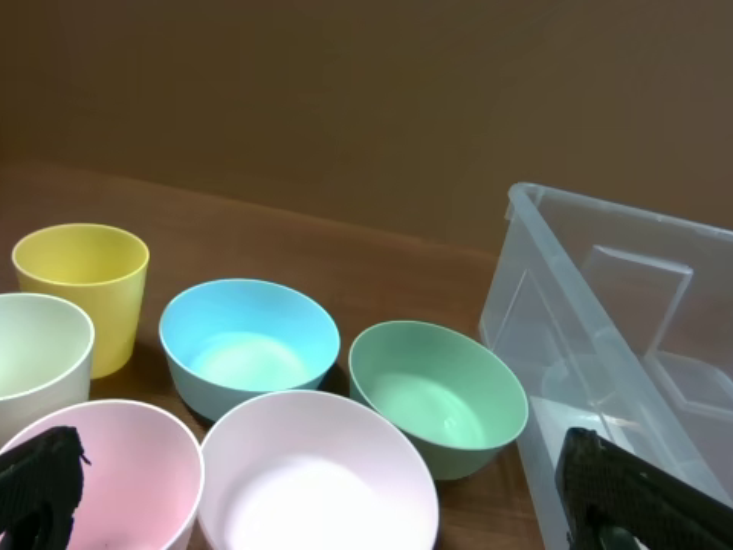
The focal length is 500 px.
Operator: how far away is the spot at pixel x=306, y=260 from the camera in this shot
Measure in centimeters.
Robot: Its depth is about 51.9 centimeters.
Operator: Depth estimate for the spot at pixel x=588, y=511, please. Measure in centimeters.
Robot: Somewhere near 8.8 centimeters.
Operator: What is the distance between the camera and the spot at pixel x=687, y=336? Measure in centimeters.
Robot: Estimated at 48.6 centimeters.
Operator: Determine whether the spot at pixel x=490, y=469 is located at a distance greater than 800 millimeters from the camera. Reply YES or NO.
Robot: NO
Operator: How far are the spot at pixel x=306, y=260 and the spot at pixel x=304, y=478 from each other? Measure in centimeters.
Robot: Approximately 27.3 centimeters.
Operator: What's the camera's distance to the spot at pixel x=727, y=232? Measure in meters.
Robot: Somewhere near 0.444 meters.
